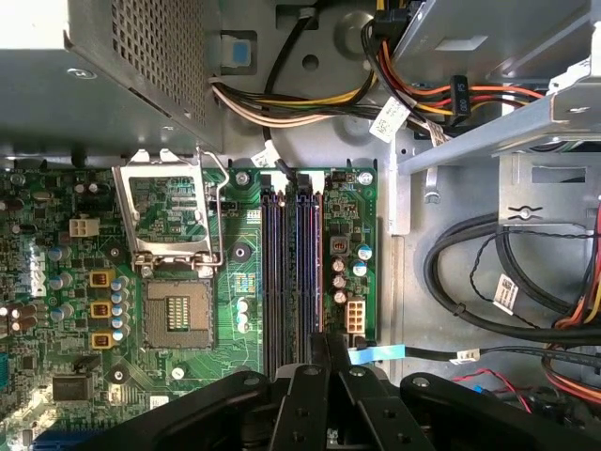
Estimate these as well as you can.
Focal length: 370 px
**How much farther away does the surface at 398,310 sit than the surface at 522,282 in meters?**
0.035

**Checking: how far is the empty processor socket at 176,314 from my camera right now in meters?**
0.220

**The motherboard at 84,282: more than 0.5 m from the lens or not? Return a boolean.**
False

